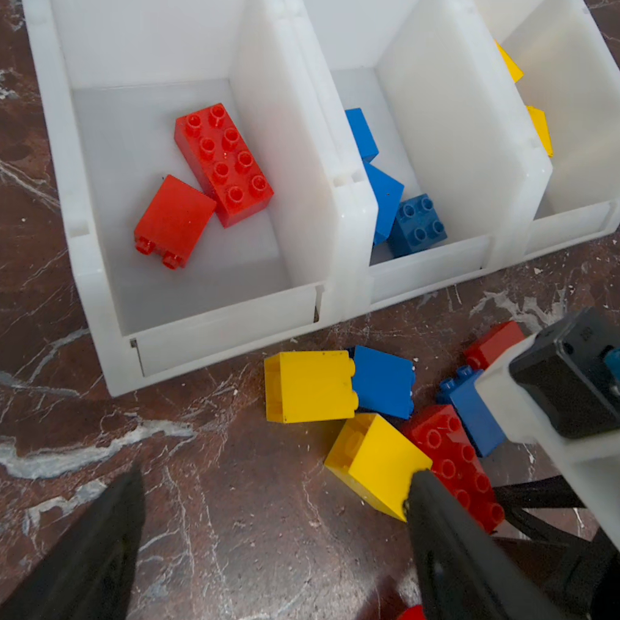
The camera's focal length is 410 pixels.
[request] If something is placed just left of the red lego at (210, 141) in the picture, is it on the side of the red lego at (210, 141) that faces the blue block at (385, 375)?
[reply] no
[request] Looking at a see-through print of this image from behind, is the red lego at (210, 141) to the left or right of the blue block at (385, 375)?
[reply] right
[request] If objects were handed over in order from the top of the image to the bottom, which of the red lego at (210, 141) or the blue block at (385, 375) would be handed over first?
[reply] the red lego
